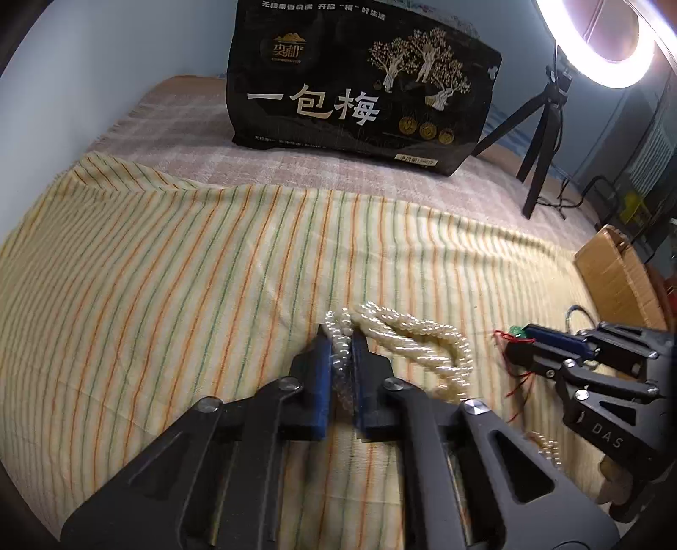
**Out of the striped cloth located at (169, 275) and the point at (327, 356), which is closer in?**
point at (327, 356)

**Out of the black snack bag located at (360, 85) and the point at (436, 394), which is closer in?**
point at (436, 394)

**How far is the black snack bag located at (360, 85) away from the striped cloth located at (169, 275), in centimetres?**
19.7

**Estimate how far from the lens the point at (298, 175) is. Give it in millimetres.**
193

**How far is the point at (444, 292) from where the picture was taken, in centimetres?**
15.4

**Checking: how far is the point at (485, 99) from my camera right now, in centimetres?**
18.2

